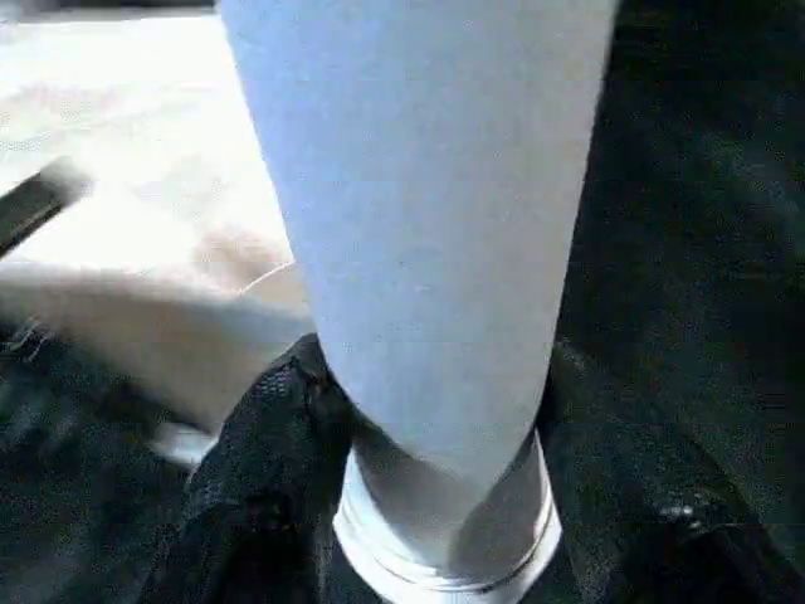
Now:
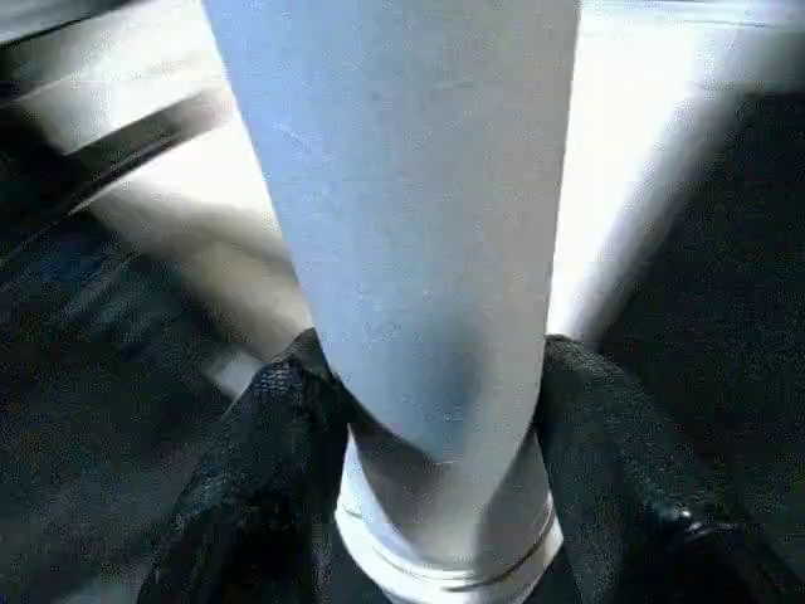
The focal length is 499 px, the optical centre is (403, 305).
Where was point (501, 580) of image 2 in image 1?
moved
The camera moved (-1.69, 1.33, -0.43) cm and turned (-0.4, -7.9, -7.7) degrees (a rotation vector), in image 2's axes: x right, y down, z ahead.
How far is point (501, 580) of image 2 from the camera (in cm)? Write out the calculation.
Match in image 1: it moved, so can't triangulate
Depth ≈ 11.5 cm
